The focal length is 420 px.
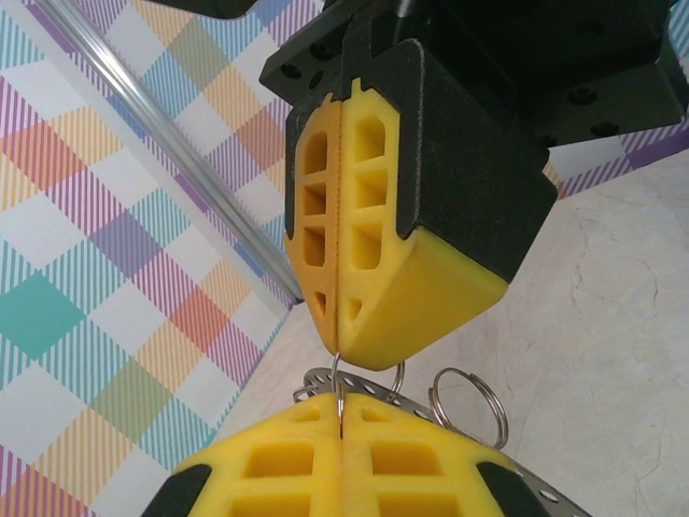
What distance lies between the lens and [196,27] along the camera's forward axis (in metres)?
0.69

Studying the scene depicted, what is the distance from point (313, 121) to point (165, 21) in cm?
75.4

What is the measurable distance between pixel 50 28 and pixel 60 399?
0.62 m

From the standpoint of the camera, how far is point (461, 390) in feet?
1.35

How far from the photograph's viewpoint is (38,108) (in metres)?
0.66

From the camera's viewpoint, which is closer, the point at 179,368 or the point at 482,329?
the point at 482,329

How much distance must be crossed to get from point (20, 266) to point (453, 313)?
2.154ft

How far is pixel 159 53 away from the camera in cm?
73.9

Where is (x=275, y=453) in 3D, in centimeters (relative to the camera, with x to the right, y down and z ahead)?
(-1.1, 3.3, 7.1)

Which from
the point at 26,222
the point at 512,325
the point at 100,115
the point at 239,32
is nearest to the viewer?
the point at 512,325

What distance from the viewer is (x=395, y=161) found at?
0.278ft

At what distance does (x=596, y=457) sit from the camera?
0.939 ft

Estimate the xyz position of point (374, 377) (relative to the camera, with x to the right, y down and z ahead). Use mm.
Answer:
(43, 142, 512)

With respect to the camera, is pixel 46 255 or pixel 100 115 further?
pixel 100 115

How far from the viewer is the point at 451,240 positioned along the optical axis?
86 mm

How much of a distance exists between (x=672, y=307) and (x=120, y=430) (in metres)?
0.66

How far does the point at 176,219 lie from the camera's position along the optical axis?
31.02 inches

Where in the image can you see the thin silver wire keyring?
(337,382)
